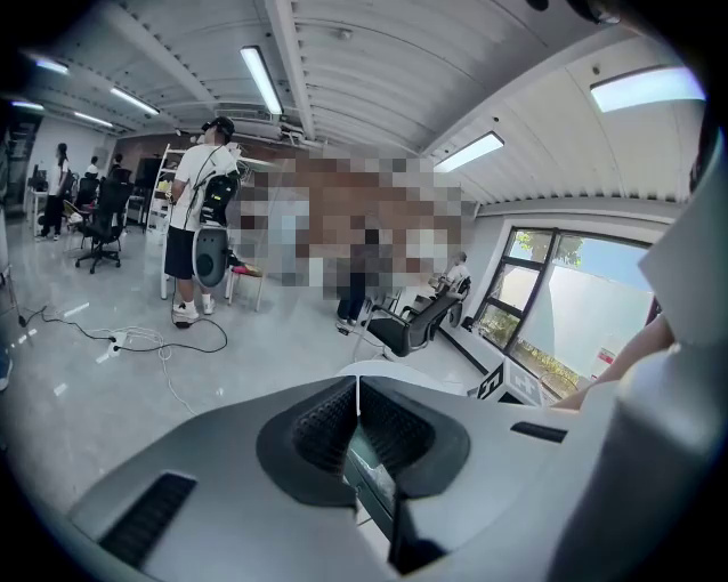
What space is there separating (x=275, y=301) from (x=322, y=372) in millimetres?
1250

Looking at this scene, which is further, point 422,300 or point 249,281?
point 422,300

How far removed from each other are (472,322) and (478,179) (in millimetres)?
2583

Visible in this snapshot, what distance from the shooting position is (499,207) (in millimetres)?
2654

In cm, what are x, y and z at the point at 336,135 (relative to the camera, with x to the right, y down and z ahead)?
(-50.5, -291.3, 252.7)

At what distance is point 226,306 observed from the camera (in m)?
1.529

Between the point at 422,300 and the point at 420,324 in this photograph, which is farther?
the point at 422,300

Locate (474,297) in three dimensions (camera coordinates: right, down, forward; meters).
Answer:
(2.083, 0.119, 2.943)

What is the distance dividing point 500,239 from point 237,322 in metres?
4.177

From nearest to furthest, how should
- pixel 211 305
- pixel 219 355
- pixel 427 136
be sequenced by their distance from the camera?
pixel 219 355, pixel 211 305, pixel 427 136

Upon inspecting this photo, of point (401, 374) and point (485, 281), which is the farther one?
point (485, 281)

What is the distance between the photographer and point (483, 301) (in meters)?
2.969

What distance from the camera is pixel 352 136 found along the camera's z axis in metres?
2.457

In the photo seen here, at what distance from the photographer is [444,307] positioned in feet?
4.321

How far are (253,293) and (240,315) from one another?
0.593 m

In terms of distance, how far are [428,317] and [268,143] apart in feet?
13.673

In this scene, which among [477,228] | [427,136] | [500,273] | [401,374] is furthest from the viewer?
[477,228]

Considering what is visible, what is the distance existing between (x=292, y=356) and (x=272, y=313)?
2.370ft

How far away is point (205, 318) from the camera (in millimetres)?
1211

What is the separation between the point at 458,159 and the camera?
1652 mm

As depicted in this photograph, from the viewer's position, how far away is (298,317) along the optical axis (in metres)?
1.949

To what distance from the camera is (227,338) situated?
3.817ft

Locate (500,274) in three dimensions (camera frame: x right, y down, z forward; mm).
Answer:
(2600, -315, 2789)
